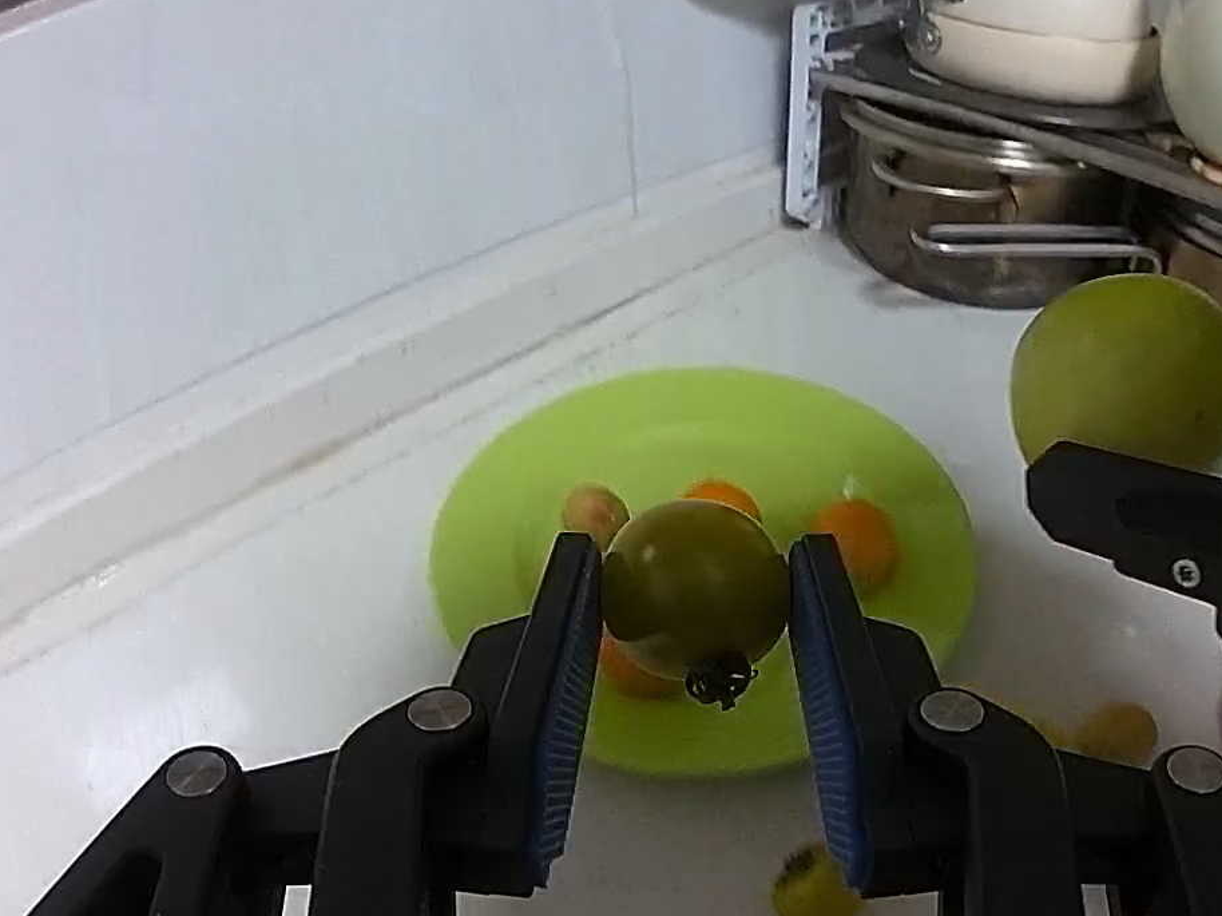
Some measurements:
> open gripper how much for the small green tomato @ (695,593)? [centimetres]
Roughly 2.8 centimetres
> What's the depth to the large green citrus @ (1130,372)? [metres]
Roughly 0.127 metres
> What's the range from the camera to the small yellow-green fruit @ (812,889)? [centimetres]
Roughly 19.8 centimetres
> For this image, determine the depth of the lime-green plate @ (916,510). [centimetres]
Roughly 33.9 centimetres
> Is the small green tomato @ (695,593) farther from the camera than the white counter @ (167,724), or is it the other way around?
The white counter
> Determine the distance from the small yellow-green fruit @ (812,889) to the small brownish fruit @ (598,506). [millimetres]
Roughly 177 millimetres
